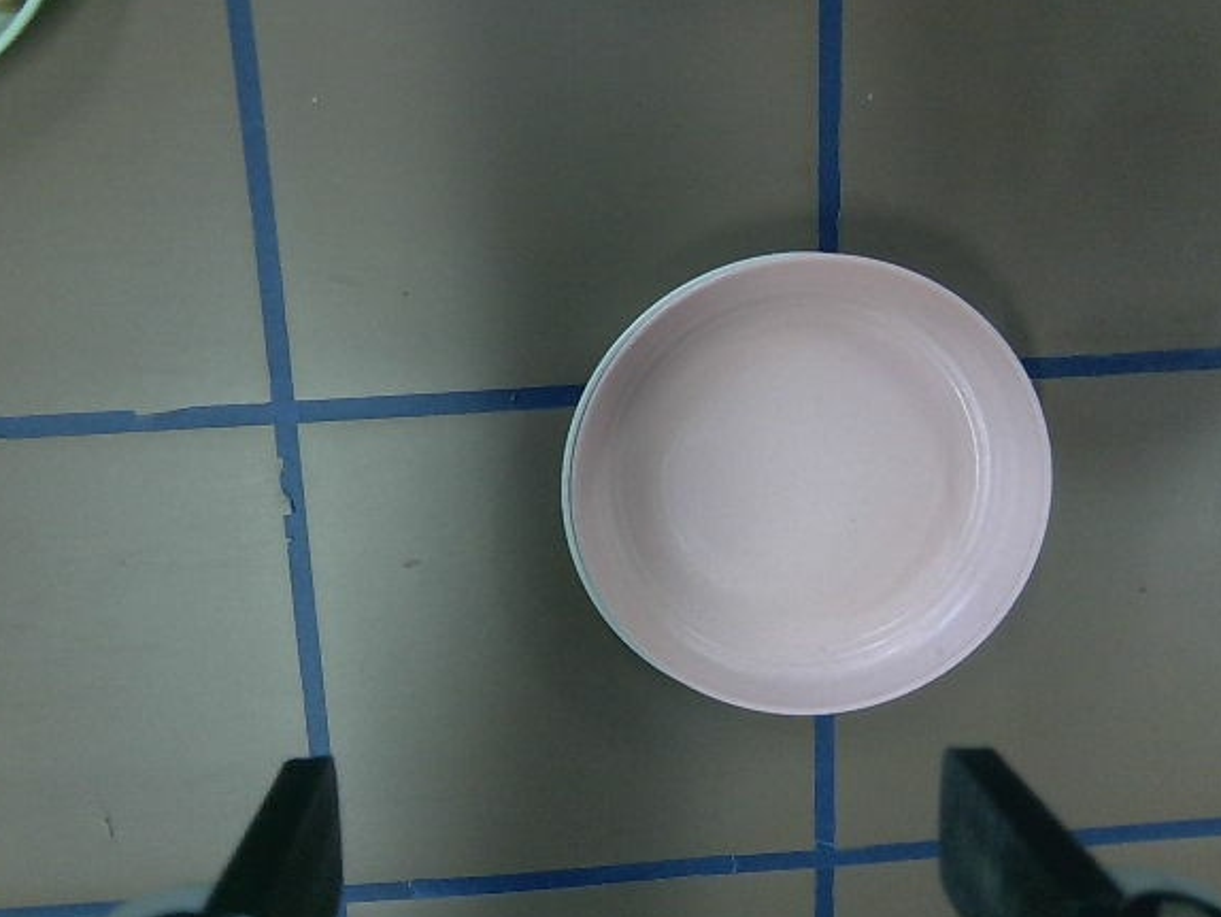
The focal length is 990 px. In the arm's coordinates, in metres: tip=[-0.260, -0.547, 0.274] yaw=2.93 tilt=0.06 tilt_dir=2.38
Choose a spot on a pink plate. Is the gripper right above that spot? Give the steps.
Pink plate: pixel (809, 486)
Going straight down, the gripper lands at: (557, 457)
Offset right in the picture ≈ 0.113 m
Offset up in the picture ≈ -0.015 m
Picture right, in the arm's axes = (cos(yaw), sin(yaw)) = (cos(2.93), sin(2.93)) = (-0.978, 0.210)
Picture up, in the arm's axes = (-sin(yaw), cos(yaw)) = (-0.210, -0.978)
Move = offset right * picture right + offset up * picture up = 0.113 * (-0.978, 0.210) + (-0.015) * (-0.210, -0.978) = (-0.107, 0.038) m
New position = tip + move = (-0.260, -0.547) + (-0.107, 0.038) = (-0.367, -0.509) m
Length of the move = sqrt((-0.107)^2 + 0.038^2) = 0.114 m
Lined up (within 0.02 m)? 0.114 >= 0.02, so no
